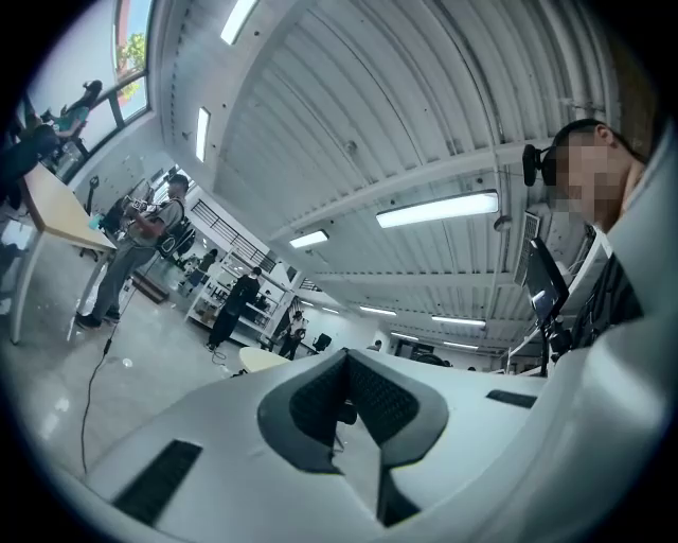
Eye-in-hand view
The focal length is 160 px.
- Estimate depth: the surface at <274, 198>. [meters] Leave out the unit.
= 2.74
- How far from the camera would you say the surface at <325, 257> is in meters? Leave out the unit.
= 3.96
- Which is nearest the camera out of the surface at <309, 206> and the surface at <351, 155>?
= surface at <351, 155>
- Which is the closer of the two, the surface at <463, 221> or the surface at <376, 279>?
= surface at <463, 221>
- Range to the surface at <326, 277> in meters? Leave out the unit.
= 4.79
